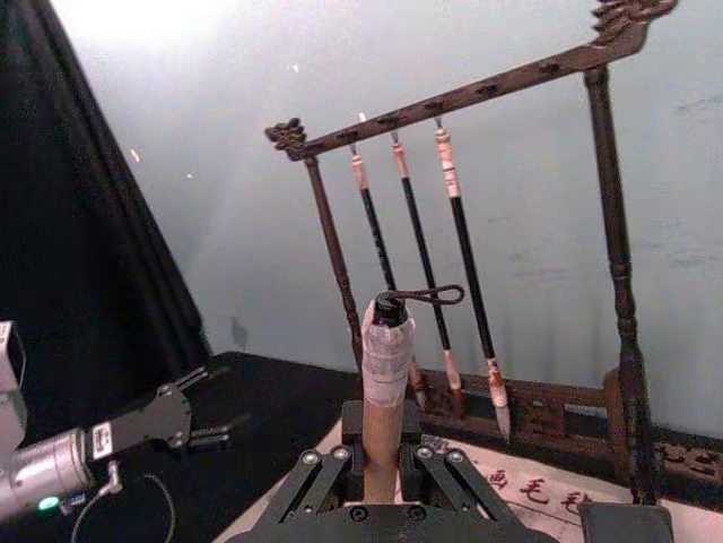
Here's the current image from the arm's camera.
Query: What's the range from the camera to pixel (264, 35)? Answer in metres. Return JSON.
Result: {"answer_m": 0.564}
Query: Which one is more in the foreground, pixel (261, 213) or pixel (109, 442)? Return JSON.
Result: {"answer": "pixel (109, 442)"}
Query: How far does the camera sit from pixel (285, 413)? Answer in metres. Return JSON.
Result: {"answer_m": 0.651}
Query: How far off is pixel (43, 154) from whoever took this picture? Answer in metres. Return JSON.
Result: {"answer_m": 0.878}
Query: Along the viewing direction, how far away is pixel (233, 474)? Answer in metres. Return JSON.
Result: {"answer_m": 0.548}
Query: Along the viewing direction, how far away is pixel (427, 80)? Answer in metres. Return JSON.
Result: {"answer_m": 0.447}
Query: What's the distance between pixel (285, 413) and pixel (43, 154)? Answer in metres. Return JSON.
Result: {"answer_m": 0.720}
